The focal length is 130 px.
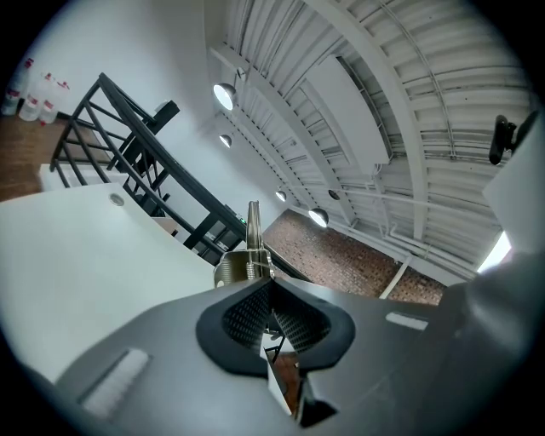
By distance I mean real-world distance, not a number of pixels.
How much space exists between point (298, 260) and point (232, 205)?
3799 mm

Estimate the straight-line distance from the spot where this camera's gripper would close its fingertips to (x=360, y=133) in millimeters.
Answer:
1913

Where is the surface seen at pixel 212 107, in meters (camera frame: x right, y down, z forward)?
(-2.224, -4.084, 3.751)

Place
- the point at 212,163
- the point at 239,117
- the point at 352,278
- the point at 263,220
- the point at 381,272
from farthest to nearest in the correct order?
the point at 263,220
the point at 212,163
the point at 239,117
the point at 352,278
the point at 381,272

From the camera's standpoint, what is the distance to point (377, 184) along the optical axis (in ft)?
5.576

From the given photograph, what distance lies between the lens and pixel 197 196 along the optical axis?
0.617 meters

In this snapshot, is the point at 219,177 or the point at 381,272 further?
the point at 219,177

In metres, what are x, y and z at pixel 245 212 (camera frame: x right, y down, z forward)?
(-1.262, -0.178, 6.175)

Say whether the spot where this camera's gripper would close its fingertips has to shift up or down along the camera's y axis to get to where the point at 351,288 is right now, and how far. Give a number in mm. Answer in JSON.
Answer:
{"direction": "down", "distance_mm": 1512}

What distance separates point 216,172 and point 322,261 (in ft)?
17.517

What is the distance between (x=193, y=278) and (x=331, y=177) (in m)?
3.117

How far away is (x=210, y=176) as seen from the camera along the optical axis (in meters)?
5.220

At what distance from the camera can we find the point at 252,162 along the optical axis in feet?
18.680

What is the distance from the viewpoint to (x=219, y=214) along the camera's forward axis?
673 millimetres

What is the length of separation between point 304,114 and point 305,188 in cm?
299.7

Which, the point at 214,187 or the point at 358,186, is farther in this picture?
the point at 214,187

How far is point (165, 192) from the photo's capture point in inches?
169.89

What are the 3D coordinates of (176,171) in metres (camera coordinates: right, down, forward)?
(-0.475, -0.223, 0.542)

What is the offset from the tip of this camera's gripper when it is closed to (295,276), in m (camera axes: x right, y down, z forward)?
(0.179, 0.429, 0.858)

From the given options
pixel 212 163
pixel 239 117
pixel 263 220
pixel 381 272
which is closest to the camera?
pixel 381 272

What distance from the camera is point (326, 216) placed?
8.505 feet

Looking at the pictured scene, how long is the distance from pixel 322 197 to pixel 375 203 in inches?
88.58

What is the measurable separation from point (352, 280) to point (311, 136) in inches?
128.18

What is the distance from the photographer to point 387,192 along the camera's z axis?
1.855 meters

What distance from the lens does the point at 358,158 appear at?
5.152ft

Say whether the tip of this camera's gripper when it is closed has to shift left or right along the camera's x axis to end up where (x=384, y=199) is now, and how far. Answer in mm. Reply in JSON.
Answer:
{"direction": "right", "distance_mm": 2014}

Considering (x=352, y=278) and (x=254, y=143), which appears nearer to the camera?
(x=352, y=278)
